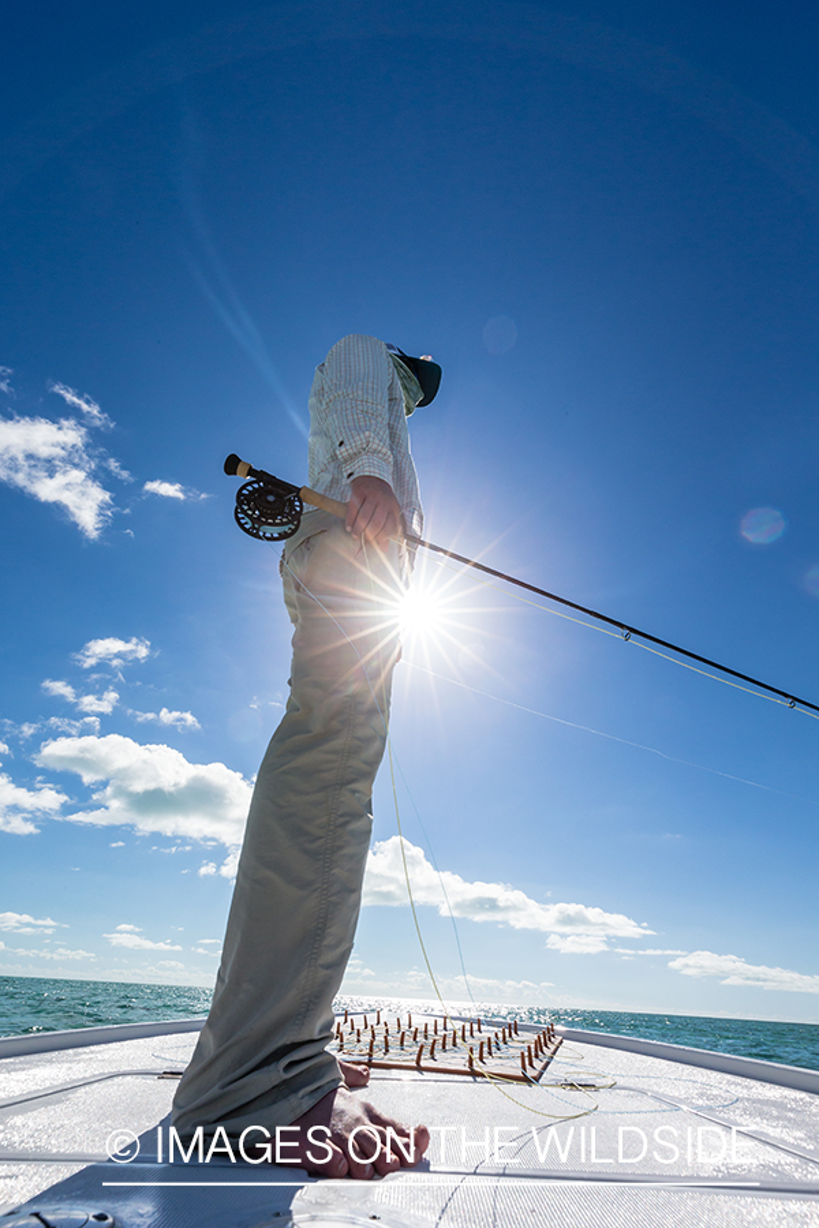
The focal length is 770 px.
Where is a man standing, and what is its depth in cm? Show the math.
Location: (317, 785)
Edge pixels: (290, 1153), (378, 341)
Size in the image = √((378 − 290)² + (1153 − 341)²) = 817 px
Physical size ≈ 174.1 cm
Depth = focal length × physical size / size in the image = 770 × 174.1 / 817 = 164.1 cm
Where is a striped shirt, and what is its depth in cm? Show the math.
Location: (363, 423)
Edge pixels: (350, 334), (408, 532)
Size in the image = √((408 − 350)² + (532 − 334)²) = 206 px
Physical size ≈ 55.1 cm
Depth = focal length × physical size / size in the image = 770 × 55.1 / 206 = 206.0 cm
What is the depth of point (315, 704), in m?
1.72
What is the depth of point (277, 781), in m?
1.64
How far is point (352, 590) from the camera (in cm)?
185.4
